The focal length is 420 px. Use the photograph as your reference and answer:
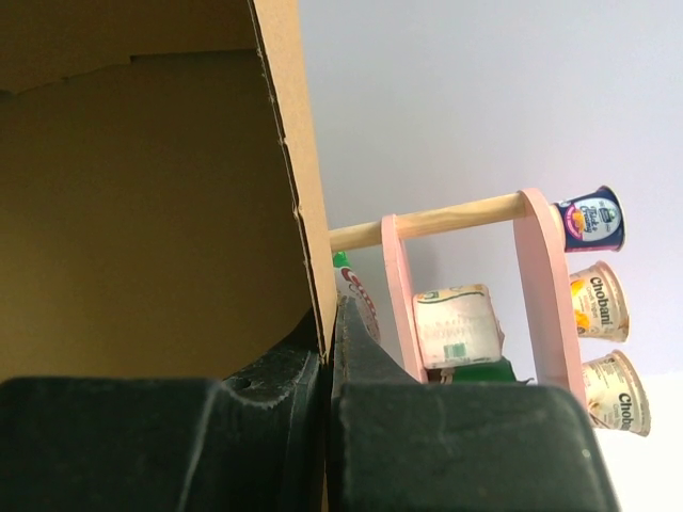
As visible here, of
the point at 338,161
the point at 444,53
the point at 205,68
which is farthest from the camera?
the point at 338,161

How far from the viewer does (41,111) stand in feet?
0.573

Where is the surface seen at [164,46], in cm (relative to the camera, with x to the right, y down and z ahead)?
(-7.1, -7.9, 15.9)

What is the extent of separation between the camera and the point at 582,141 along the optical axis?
58.5 centimetres

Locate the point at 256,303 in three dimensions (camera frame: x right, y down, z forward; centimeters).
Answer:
(-3.8, 2.0, 17.2)

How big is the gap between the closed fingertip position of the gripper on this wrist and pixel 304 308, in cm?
2.4

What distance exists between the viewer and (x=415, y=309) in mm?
530

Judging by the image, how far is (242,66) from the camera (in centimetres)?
16.2

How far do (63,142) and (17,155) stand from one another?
0.90 inches

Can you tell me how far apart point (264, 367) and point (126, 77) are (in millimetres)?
146

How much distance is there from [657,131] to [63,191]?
0.695 metres

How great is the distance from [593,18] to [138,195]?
58.4 cm

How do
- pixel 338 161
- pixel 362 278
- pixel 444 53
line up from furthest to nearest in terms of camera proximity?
pixel 362 278
pixel 338 161
pixel 444 53

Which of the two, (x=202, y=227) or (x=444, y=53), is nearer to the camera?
(x=202, y=227)

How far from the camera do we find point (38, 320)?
18.6 cm

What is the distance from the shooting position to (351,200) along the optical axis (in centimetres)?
66.7

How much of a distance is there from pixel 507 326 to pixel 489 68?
41.9cm

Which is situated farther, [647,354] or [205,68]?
[647,354]

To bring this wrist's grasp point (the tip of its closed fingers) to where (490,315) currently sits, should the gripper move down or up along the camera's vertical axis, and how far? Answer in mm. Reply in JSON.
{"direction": "down", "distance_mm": 55}

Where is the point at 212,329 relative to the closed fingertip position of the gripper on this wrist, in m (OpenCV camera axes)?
(-0.052, 0.013, 0.026)

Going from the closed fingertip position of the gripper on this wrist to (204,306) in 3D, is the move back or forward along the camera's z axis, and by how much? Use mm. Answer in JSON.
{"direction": "forward", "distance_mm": 26}

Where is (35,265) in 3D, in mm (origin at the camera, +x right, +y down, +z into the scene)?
(-138, 5, 183)

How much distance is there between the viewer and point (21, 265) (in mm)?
184

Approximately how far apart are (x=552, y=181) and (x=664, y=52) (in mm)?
199

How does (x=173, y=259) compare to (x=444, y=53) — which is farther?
(x=444, y=53)

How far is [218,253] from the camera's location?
0.564 feet

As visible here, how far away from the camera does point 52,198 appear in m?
0.179
